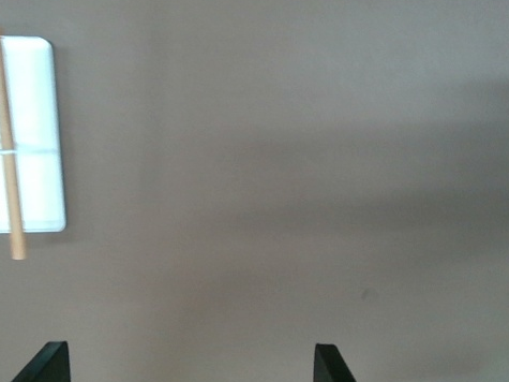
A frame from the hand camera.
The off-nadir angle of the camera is 18 deg.
